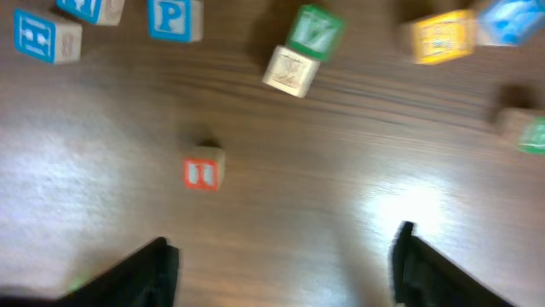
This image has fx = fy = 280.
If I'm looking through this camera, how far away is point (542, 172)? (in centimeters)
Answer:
~27.2 centimeters.
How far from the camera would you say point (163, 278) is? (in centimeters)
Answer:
~8.3 centimeters.
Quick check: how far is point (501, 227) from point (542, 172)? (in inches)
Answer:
~2.8 inches.
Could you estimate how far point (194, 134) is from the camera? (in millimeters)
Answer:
~269 millimeters.
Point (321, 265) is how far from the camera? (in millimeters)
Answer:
~332 millimeters.
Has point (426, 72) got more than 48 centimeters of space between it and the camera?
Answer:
Nope.
